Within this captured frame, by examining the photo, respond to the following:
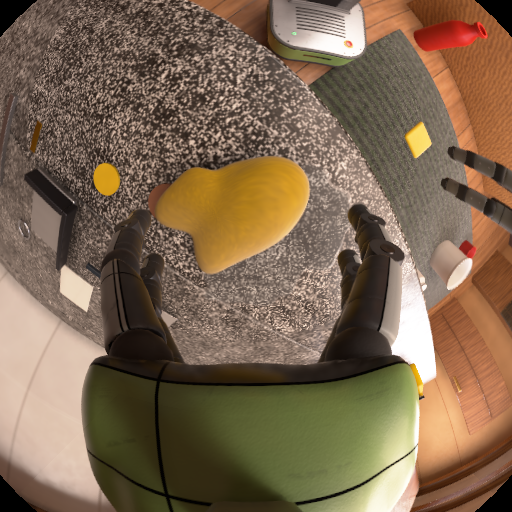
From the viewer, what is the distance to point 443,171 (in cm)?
100.4

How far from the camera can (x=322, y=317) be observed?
417 millimetres

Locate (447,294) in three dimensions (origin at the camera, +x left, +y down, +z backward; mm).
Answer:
(-2686, 540, -1909)

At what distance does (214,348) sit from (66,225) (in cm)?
43.8

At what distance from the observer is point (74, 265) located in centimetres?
31.7

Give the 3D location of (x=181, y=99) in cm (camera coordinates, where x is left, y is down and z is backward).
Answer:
(8.8, -18.5, -17.9)

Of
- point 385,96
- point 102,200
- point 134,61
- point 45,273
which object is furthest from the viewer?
point 385,96

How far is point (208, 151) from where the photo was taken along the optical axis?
0.725 feet

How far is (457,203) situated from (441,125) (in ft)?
2.503

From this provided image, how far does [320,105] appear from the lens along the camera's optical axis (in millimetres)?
188

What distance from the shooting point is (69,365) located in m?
0.392

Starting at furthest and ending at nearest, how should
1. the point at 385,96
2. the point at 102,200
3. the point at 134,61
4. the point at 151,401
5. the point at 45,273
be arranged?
the point at 385,96 → the point at 45,273 → the point at 102,200 → the point at 134,61 → the point at 151,401

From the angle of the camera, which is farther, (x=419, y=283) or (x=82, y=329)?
(x=82, y=329)

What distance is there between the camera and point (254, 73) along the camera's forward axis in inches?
6.50

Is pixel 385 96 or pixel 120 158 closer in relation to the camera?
pixel 120 158

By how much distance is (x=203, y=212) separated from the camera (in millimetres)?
234

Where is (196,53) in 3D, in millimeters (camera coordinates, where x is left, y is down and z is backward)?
(69, -235, -144)

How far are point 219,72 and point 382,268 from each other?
252 millimetres

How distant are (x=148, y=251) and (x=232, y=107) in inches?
9.88

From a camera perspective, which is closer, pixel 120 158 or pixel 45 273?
pixel 120 158

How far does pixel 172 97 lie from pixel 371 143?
122.7cm

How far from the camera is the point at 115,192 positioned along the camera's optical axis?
9.46 inches

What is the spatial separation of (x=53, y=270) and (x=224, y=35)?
583 millimetres
